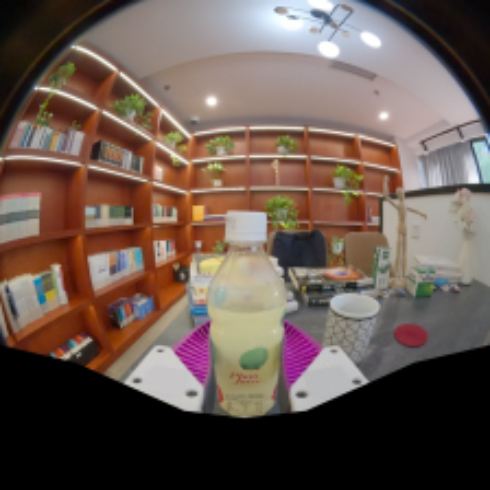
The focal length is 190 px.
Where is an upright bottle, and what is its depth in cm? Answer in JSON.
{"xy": [246, 307], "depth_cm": 9.7}
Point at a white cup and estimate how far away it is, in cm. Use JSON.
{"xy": [353, 327], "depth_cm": 19.7}
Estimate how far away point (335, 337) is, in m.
0.215
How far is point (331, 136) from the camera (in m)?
2.248
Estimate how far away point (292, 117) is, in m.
2.128
